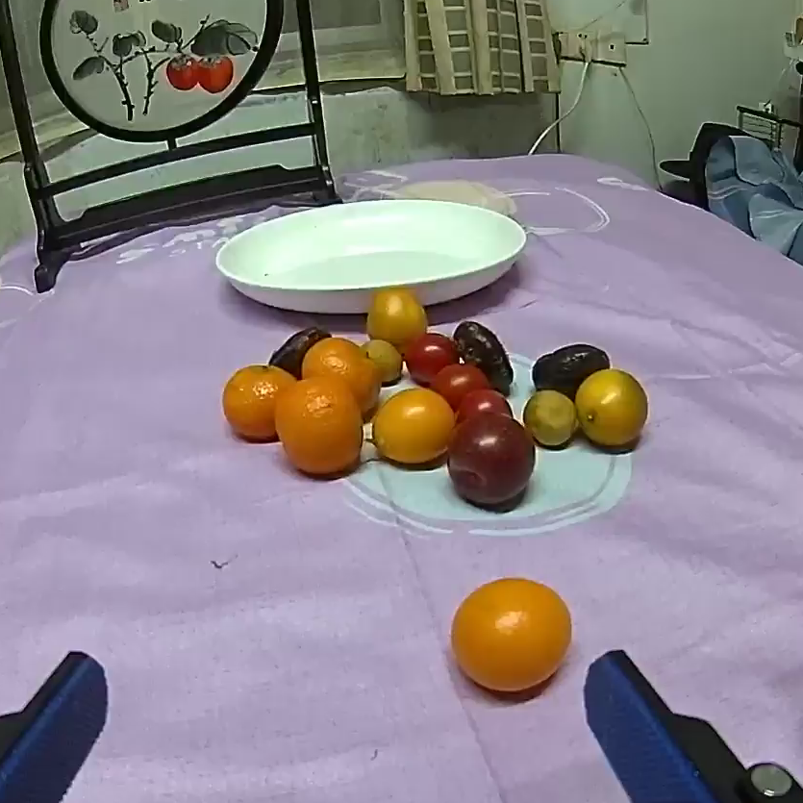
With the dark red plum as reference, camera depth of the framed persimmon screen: farther.
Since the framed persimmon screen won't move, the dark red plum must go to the left in the image to meet it.
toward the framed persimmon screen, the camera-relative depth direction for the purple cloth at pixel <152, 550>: farther
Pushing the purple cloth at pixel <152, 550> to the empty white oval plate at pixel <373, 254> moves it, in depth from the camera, farther
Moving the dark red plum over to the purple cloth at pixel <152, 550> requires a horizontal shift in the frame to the left.
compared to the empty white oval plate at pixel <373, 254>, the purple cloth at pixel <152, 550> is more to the left in this shot.
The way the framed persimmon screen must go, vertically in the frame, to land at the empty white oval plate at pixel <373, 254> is down.
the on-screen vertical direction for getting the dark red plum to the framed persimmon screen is up
